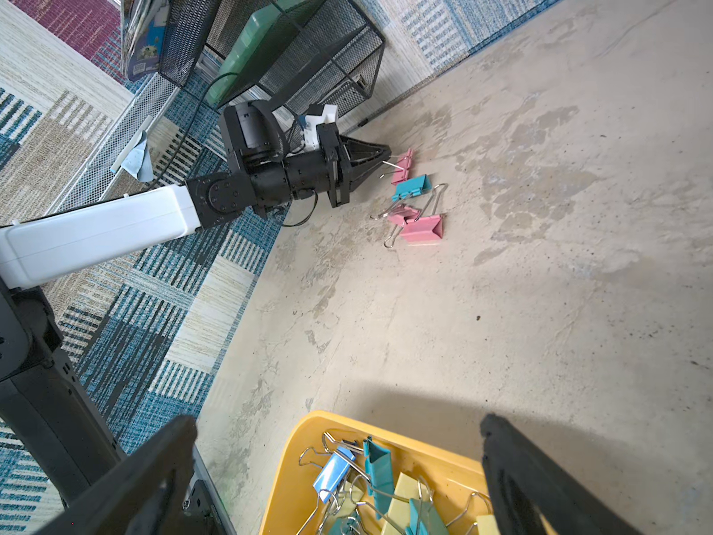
pixel [651, 100] depth from viewpoint = 26.2 centimeters
pixel [109, 307] depth (from camera) = 60.4 centimeters
pixel [322, 477] ↔ pixel [109, 307] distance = 59.4 centimeters
pixel [44, 393] depth (from camera) = 27.3 centimeters
line length pixel [219, 77] to pixel [651, 100] = 58.5 centimeters
